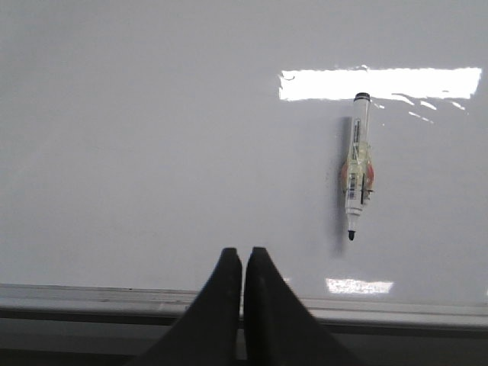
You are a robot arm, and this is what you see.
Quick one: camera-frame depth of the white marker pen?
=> Its depth is about 334 mm.
